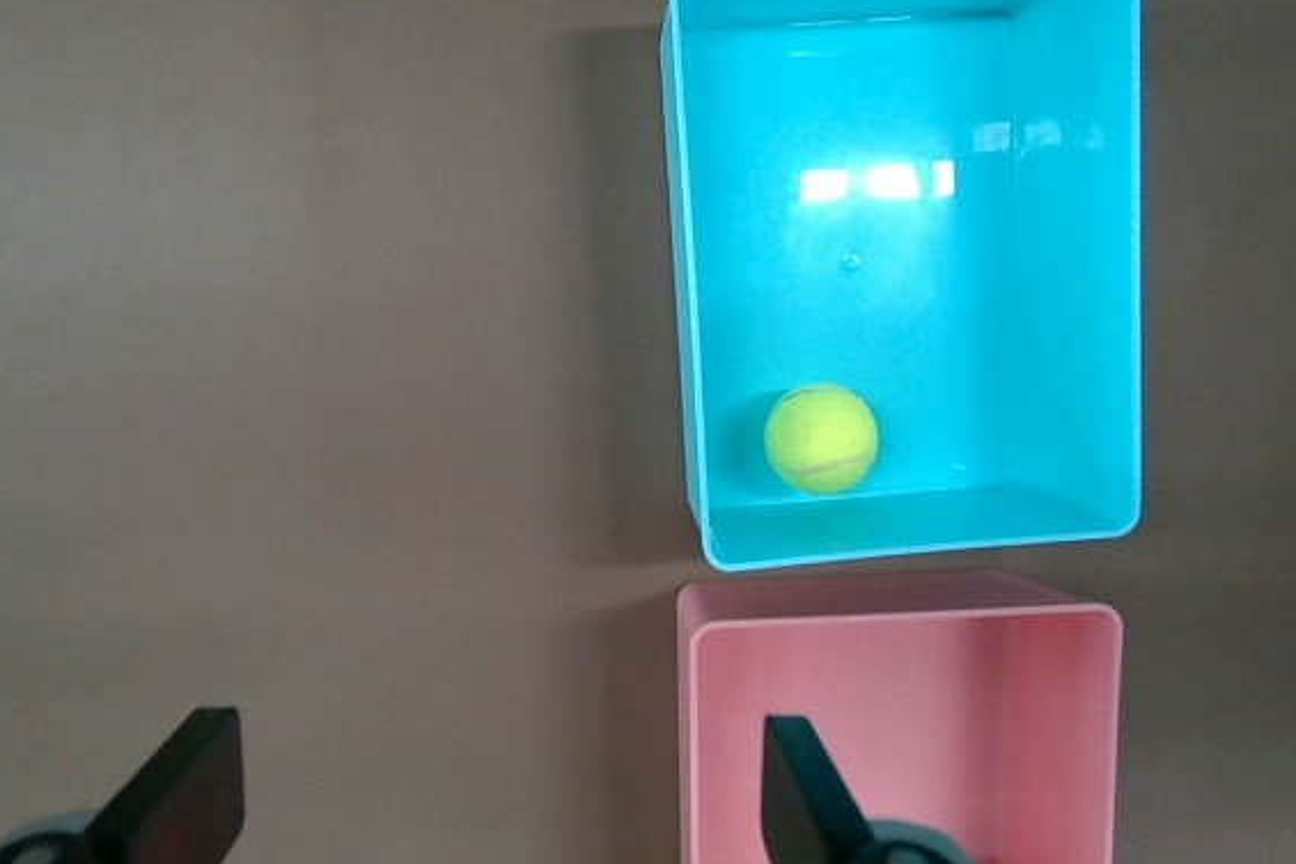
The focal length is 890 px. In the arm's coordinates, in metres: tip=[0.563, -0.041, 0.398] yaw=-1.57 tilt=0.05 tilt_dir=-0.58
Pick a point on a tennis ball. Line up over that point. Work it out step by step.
Tennis ball: pixel (820, 425)
Spot straight below the gripper: (528, 457)
Gap right in the picture ≈ 0.169 m
Gap up in the picture ≈ 0.024 m
Picture right, in the arm's axes = (cos(yaw), sin(yaw)) = (cos(-1.57), sin(-1.57)) = (0.001, -1.000)
Picture up, in the arm's axes = (-sin(yaw), cos(yaw)) = (1.000, 0.001)
Move = gap right * picture right + gap up * picture up = 0.169 * (0.001, -1.000) + 0.024 * (1.000, 0.001) = (0.024, -0.169) m
New position = tip + move = (0.563, -0.041) + (0.024, -0.169) = (0.587, -0.210) m
Length of the move = sqrt(0.024^2 + (-0.169)^2) = 0.171 m
Lined up to begin with (within 0.02 m)? 0.171 >= 0.02, so no
